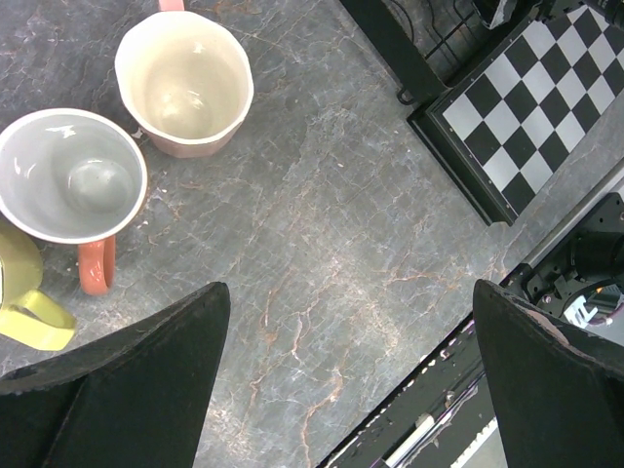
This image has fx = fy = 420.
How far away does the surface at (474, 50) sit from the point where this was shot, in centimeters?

44.0

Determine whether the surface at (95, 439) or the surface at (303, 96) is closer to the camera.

surface at (95, 439)

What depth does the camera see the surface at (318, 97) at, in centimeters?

41.4

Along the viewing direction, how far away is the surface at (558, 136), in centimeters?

45.4

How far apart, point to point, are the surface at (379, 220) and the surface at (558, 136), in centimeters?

23.2

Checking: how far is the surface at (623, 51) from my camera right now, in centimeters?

48.2

